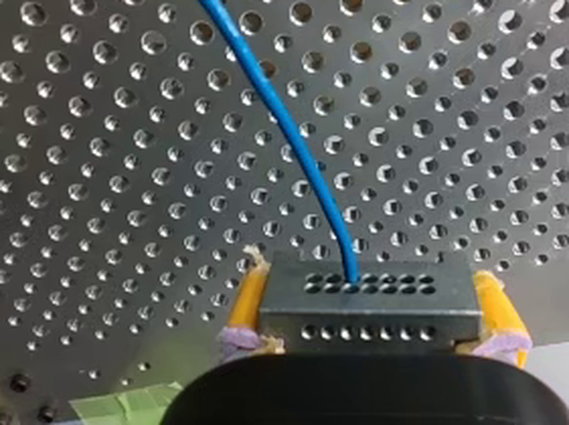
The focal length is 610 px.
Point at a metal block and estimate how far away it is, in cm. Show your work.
Pixel: (410, 310)
Endpoints: (264, 302), (476, 302)
Apparent size = 476 - 264 = 212 px
Actual size ≈ 3.9 cm
Distance from the camera = focal length · actual size / apparent size = 610 · 3.9 / 212 = 11.2 cm
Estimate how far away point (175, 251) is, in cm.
30.5
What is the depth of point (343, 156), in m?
0.28
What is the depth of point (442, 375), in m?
0.08
